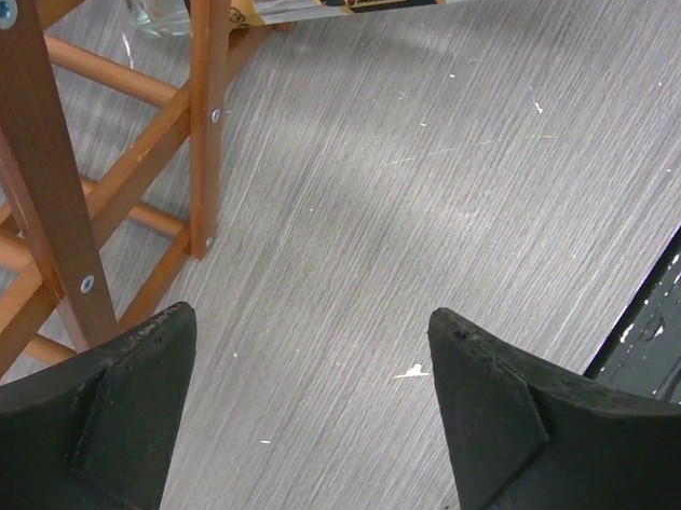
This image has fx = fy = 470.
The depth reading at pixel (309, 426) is 13.2 in.
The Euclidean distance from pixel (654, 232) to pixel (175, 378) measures 12.1 in.
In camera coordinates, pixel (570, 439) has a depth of 2.6 in.
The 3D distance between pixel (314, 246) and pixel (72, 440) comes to 9.7 in.
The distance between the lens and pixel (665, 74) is 11.4 in.
